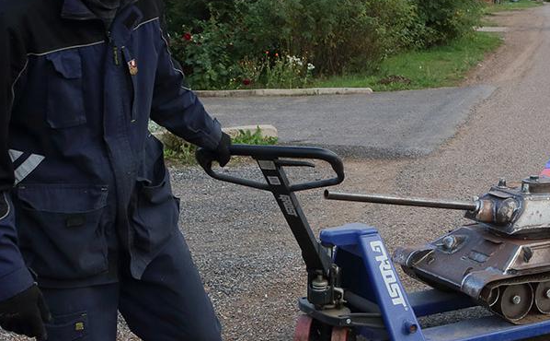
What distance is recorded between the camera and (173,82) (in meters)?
3.29

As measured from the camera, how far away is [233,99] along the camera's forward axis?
52.0 ft

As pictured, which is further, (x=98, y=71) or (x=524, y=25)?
(x=524, y=25)

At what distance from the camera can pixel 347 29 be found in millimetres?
17734

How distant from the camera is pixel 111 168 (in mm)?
2844

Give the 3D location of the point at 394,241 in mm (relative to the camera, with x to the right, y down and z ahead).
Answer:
(819, 483, 6620)

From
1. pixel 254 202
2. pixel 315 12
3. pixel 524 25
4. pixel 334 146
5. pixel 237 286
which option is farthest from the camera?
pixel 524 25

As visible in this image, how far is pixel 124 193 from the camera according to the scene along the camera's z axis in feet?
9.46

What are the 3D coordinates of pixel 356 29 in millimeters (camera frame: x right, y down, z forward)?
(1497, -2577, 17771)

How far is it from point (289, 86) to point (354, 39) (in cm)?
191

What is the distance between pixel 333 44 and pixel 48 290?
15295 millimetres

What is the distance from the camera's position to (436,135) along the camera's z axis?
11.2 m

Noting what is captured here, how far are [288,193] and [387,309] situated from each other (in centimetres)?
83

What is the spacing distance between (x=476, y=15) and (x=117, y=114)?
23.6 metres

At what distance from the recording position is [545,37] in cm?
3054

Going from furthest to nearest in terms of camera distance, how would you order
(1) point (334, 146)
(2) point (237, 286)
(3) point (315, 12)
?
1. (3) point (315, 12)
2. (1) point (334, 146)
3. (2) point (237, 286)

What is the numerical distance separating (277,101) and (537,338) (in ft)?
34.7

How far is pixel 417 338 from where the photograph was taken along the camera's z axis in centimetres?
436

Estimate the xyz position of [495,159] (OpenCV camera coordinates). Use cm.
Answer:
(223, -11, 969)

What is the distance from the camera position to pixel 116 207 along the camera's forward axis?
2.89m

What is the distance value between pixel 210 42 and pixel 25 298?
15.7 m

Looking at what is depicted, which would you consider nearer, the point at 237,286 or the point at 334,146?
the point at 237,286

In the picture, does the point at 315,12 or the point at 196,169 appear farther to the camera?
the point at 315,12
